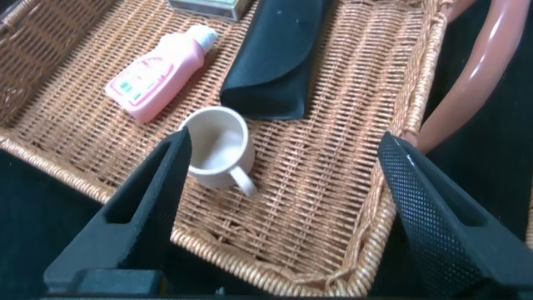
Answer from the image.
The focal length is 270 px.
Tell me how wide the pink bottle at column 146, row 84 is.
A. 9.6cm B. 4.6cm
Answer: B
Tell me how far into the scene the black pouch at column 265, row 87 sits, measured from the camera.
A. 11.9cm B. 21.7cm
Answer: B
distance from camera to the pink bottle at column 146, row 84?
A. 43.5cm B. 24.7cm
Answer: B
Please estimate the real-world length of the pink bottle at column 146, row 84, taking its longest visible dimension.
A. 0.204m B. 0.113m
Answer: B
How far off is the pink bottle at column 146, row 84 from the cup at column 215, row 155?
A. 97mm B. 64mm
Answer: A
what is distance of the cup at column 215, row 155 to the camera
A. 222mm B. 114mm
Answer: A
